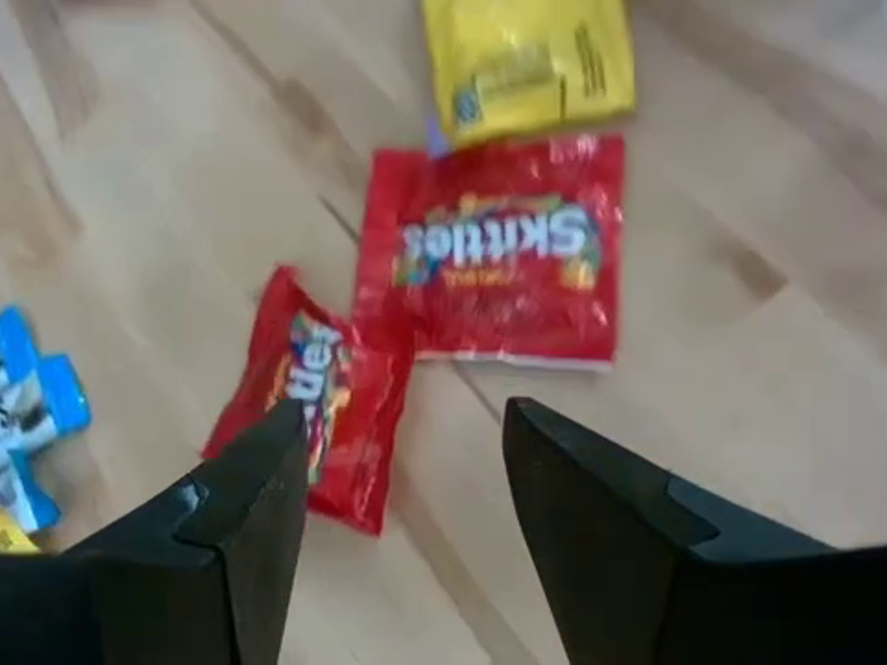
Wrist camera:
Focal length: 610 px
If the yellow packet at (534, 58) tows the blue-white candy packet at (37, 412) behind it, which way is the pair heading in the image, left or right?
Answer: right
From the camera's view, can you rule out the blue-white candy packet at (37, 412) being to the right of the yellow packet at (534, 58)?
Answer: yes
